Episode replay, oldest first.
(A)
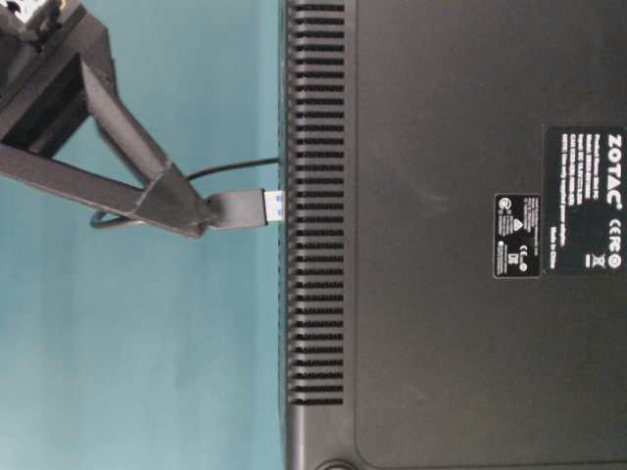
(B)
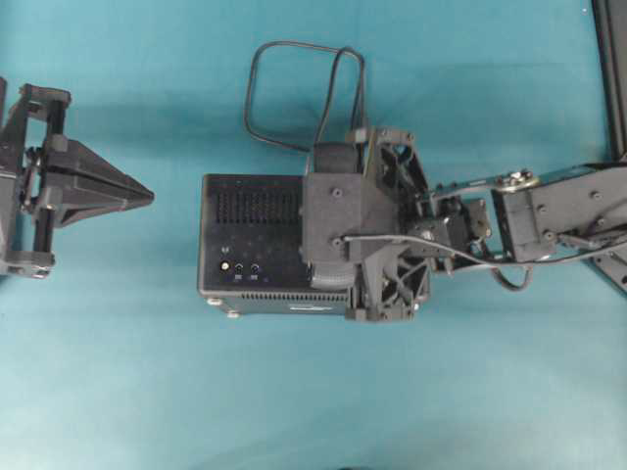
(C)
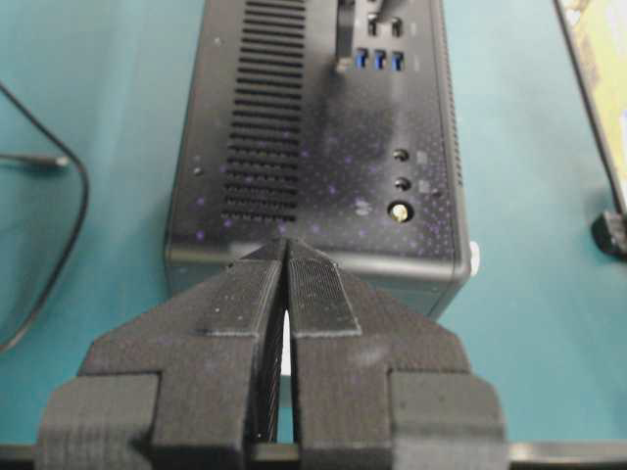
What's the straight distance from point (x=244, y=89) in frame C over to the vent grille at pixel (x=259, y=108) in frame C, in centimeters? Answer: Roughly 1.3cm in a straight line.
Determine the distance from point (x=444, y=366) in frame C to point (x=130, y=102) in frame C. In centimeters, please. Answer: My estimate is 47.2cm.
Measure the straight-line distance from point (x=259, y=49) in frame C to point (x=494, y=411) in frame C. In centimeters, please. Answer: Roughly 23.5cm.
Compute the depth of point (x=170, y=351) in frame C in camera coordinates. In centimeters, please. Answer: Close to 8.6cm.
